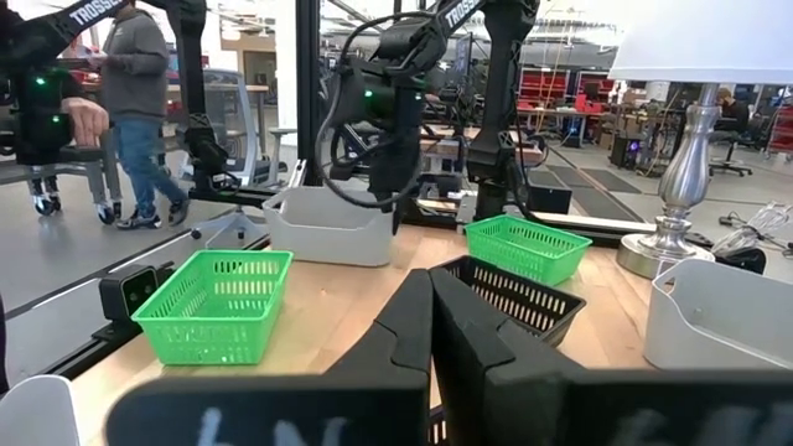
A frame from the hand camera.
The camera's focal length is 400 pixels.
The gripper should point straight at the black basket seen at (540, 307). How far must it move in each in-plane direction in centimeters? Roughly is fine. Reply in plain English.

Lining the jaws up with the black basket seen at (540, 307) requires a translation of 15 centimeters to the right and 18 centimeters down.

What is the remaining forward travel for the fingers to reach the black basket seen at (540, 307) in centimeters? Roughly is fine. Reply in plain English.

Counting only the direction the gripper points, the black basket seen at (540, 307) is ahead of the jaw tips by 28 centimeters.

